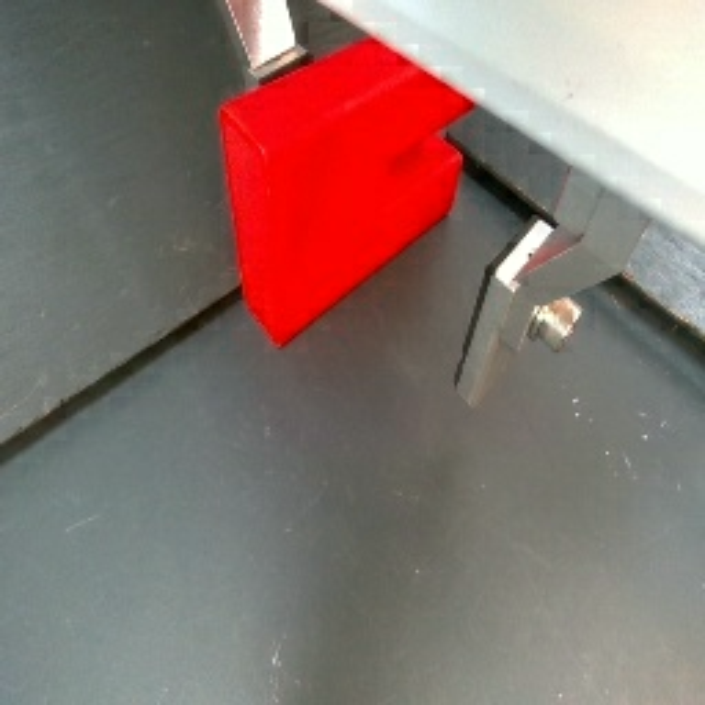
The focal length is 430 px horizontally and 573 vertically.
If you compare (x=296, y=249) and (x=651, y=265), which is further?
(x=651, y=265)

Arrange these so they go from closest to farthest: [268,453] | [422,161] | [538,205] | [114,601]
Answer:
1. [114,601]
2. [268,453]
3. [422,161]
4. [538,205]

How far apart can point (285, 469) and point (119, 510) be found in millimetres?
51

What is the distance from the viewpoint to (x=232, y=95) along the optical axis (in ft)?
0.527

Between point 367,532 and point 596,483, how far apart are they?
0.260ft

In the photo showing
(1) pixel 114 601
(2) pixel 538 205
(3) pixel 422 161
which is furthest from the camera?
(2) pixel 538 205

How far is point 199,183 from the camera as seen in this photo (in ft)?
0.513

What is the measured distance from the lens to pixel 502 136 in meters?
0.207

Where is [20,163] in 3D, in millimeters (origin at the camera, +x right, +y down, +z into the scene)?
(-97, -43, 128)

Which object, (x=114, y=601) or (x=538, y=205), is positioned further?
(x=538, y=205)

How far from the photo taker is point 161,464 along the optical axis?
138mm

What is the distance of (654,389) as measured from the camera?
16.5cm

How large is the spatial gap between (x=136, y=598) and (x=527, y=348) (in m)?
0.150

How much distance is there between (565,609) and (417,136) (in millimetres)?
126

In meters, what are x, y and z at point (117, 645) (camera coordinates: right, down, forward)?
(-0.060, 0.058, 0.114)

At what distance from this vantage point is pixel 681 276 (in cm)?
16.9

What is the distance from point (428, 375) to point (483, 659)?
72 mm

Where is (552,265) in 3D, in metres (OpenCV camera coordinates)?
(0.048, -0.015, 0.098)

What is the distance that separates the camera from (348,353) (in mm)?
163

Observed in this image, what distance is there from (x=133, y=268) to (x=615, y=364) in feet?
0.598

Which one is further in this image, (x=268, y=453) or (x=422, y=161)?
(x=422, y=161)

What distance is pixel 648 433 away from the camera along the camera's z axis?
155mm

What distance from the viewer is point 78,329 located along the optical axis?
13.9 centimetres
